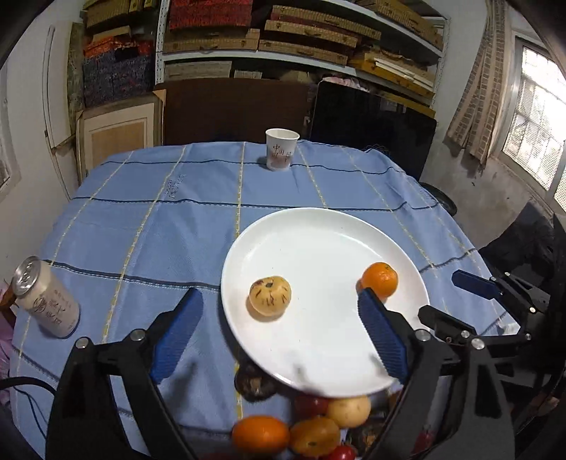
Q: For a two-finger grasp, how wide is the paper cup located at 281,149?
A: From the image, the width of the paper cup located at 281,149 is estimated at 6.2 cm.
Q: Confirm or deny: the yellow speckled fruit located at 270,295 is wider than 2 cm.
A: Yes.
Q: How far away from the viewer does the orange located at 380,280 sit?
A: The distance from the camera to the orange located at 380,280 is 22.8 cm.
Q: what is distance of the white plate located at 318,368 to the camera
A: Relative to the camera, the white plate located at 318,368 sits at a depth of 18.0 cm.
Q: Can you tell how far the yellow speckled fruit located at 270,295 is from the camera?
A: Relative to the camera, the yellow speckled fruit located at 270,295 sits at a depth of 19.6 cm.
